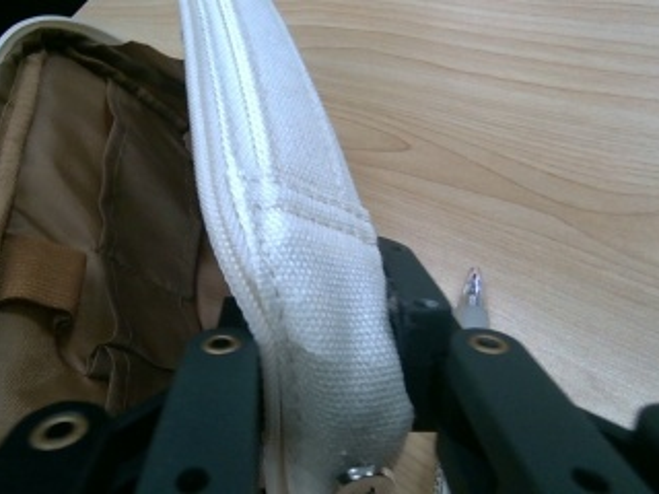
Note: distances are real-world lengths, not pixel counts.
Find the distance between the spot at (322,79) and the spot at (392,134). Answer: 2.5 in
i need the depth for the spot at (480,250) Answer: 6.7 in
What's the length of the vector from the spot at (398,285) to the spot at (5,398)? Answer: 3.0 in
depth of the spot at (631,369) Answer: 5.5 in
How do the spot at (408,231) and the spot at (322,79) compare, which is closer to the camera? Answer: the spot at (408,231)
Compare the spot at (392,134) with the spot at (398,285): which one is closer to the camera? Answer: the spot at (398,285)
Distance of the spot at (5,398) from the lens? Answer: 3.0 in
